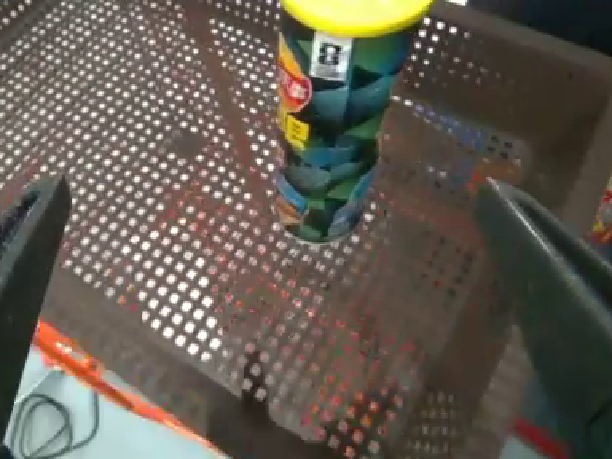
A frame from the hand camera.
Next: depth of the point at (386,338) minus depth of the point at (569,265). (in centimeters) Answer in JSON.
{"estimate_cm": 28.9}
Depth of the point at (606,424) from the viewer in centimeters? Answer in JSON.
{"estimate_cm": 9.1}
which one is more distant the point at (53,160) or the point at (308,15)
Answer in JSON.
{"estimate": "point at (53,160)"}
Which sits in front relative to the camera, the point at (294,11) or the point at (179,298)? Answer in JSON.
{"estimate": "point at (294,11)"}
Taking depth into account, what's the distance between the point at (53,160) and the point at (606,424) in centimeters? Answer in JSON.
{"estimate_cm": 44.5}
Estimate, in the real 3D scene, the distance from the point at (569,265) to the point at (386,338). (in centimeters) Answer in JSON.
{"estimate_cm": 29.9}
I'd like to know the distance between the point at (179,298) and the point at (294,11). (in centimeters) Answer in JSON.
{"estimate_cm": 23.7}
